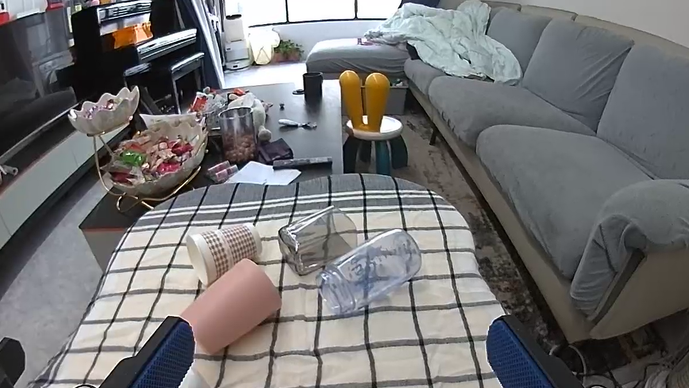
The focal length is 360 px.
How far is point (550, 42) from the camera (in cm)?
150.2
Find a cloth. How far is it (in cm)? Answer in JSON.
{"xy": [451, 41], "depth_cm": 205.2}
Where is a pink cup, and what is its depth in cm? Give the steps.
Pixel: (243, 296)
Endpoints: (213, 283), (248, 332)
Span in the image = sqrt((248 - 213)^2 + (332 - 283)^2) = 60 px
True span ≈ 6.6 cm
Distance = focal length * true span / span in the image = 360 * 6.6 / 60 = 39.6 cm
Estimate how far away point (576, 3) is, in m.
1.487
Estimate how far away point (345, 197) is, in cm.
62.3
